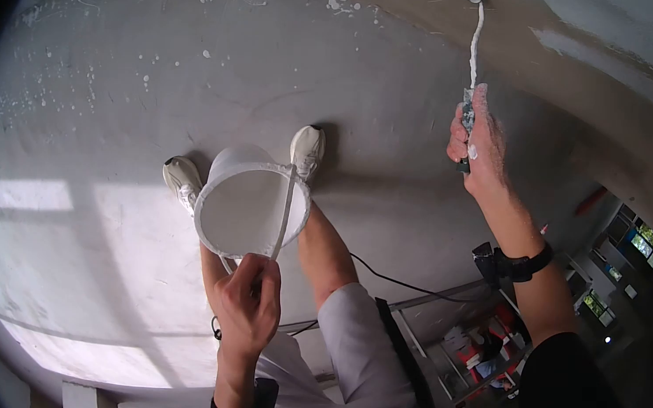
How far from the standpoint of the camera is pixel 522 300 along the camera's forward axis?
29.4 cm

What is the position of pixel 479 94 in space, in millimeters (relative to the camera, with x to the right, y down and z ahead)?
(183, -139, 275)

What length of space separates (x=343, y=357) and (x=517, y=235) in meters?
0.364

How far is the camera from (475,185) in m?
0.298

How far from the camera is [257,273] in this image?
0.941 ft

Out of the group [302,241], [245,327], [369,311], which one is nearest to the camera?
[245,327]

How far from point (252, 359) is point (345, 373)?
0.239 m

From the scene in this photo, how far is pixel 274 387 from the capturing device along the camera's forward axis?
316mm

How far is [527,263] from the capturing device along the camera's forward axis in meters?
0.267

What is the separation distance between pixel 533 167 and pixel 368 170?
143.8 cm

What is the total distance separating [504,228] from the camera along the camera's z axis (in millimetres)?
284

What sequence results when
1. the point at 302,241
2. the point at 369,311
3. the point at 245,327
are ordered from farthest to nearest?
the point at 302,241 > the point at 369,311 > the point at 245,327

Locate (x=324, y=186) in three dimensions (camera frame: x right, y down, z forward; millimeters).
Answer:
(-8, -66, 1003)

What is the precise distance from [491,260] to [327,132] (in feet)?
2.235

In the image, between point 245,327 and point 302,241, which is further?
point 302,241

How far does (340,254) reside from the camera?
0.621m

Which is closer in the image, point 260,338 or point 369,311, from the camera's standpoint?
point 260,338

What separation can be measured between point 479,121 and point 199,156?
78.8 cm

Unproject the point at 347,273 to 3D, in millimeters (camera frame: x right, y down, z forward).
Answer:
(44, 152, 579)

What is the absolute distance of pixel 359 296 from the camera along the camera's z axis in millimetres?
504

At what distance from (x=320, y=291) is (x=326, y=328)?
8.4 cm

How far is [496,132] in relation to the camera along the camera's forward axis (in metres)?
0.264
